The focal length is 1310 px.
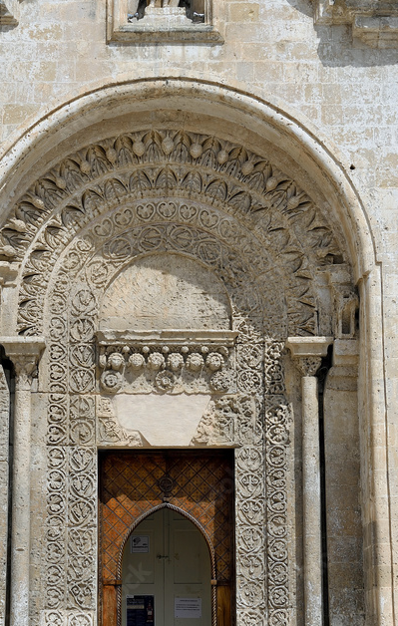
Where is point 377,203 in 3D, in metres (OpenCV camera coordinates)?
(1.53, -0.94, 11.27)

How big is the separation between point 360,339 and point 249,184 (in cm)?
179

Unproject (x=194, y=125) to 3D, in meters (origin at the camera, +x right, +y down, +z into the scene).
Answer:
(-0.05, -1.72, 11.93)

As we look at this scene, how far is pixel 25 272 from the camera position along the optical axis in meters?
11.7

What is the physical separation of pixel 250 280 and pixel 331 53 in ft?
7.07

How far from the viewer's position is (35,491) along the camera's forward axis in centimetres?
1131

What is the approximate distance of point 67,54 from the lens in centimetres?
1147

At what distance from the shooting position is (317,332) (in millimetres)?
11634

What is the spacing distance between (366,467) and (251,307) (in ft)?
5.96

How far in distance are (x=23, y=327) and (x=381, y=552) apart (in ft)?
12.0

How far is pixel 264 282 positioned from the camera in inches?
468

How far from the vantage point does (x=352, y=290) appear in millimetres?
11514

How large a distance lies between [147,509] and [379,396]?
93.1 inches

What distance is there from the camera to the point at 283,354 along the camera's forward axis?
11.7 metres

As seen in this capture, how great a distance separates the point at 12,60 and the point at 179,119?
1.60m

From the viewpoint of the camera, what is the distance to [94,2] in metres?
11.6

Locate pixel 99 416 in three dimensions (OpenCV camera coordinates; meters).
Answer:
(-0.88, 0.92, 11.56)

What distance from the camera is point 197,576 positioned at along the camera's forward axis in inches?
504
